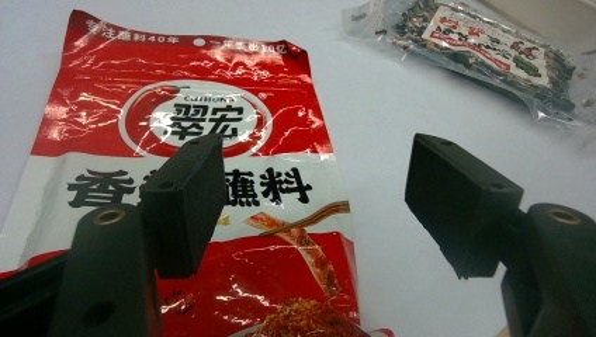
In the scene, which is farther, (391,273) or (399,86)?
(399,86)

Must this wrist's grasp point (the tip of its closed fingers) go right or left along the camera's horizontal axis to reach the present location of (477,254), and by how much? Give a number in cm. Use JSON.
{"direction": "right", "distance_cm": 4.1}

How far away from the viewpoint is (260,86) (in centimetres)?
20.7

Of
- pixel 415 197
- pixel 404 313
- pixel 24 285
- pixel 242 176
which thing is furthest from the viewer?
pixel 242 176

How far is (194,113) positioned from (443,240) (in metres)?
0.151

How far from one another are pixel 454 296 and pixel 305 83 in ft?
0.525

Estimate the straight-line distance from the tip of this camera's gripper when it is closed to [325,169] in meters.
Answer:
0.071

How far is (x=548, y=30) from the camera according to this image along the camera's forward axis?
13.90 inches

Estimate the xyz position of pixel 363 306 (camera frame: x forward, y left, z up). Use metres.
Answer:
(0.136, -0.029, -0.062)

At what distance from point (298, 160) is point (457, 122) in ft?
0.464

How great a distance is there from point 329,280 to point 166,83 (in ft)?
0.494

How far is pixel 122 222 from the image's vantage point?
0.069 m

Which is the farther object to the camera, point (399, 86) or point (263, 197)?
point (399, 86)

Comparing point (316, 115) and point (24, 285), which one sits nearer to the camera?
point (24, 285)

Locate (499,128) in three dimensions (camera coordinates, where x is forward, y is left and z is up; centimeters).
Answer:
(24.4, -16.3, 3.3)

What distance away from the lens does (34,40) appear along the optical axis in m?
0.199

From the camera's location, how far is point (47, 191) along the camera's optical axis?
137mm

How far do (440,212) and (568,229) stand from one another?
3.0cm

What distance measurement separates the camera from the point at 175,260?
7.7 centimetres

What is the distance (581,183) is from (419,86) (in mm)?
137

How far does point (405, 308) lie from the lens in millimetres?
139

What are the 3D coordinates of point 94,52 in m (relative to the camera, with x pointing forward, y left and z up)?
(0.186, 0.125, 0.071)

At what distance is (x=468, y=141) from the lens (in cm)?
22.6

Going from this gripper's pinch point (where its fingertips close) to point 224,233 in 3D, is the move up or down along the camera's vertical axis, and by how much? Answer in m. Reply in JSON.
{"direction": "down", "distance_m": 0.033}

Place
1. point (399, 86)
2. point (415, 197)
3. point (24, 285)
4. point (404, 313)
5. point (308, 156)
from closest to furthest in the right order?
point (24, 285) < point (415, 197) < point (404, 313) < point (308, 156) < point (399, 86)

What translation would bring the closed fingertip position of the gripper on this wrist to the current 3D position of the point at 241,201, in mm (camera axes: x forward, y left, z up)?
(40, 32, -20)

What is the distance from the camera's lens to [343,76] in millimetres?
245
